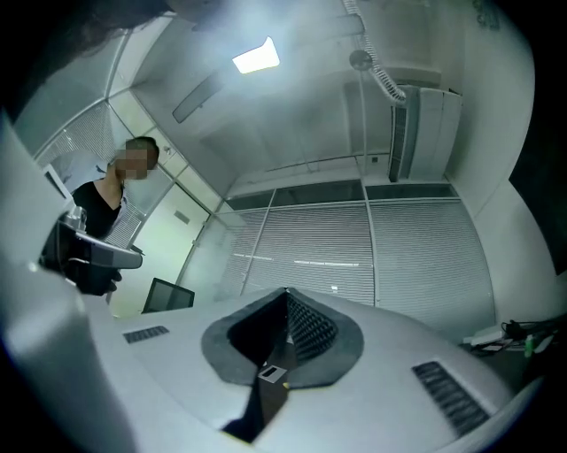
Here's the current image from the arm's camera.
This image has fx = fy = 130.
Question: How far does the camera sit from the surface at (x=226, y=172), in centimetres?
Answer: It's roughly 280.8cm from the lens.

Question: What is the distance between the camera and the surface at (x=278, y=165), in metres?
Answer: I'd say 2.566m.

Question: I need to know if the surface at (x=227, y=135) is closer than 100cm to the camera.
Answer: Nope

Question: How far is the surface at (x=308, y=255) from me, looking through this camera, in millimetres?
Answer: The surface at (x=308, y=255) sits about 1327mm away.

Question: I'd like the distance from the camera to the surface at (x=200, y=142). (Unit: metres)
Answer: It's about 2.204m away.

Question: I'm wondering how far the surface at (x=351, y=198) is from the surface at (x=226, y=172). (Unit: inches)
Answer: I'd say 103.9in.

